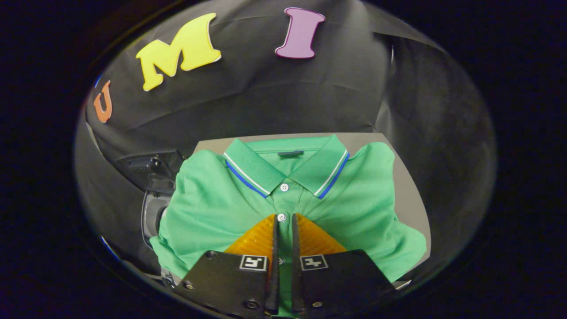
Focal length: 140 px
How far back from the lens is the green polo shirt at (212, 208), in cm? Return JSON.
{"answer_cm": 13.5}

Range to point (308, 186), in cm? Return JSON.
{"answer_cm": 14.5}

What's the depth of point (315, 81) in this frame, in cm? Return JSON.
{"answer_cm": 46.1}

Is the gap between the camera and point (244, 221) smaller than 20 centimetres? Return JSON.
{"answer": true}

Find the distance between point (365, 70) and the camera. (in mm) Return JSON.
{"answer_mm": 376}

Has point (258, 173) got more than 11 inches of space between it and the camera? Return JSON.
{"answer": false}

